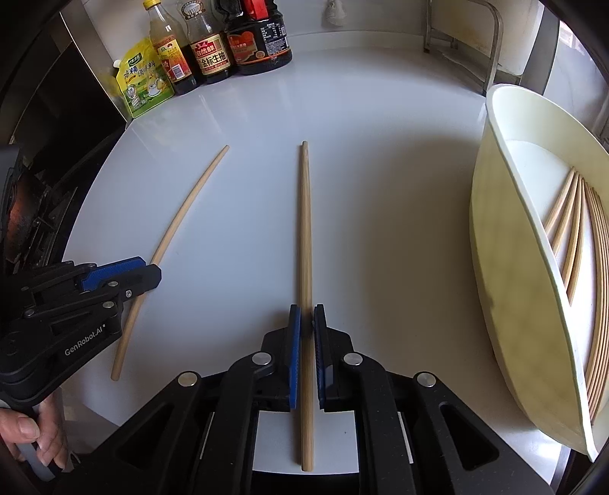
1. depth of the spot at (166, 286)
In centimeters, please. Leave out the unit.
15.5
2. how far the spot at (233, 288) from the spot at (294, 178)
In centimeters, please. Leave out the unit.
9.6
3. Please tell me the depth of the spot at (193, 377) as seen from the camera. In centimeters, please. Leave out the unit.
6.4
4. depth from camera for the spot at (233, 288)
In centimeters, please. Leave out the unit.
14.6
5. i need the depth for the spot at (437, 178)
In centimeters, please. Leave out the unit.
15.7
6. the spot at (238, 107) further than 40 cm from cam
No
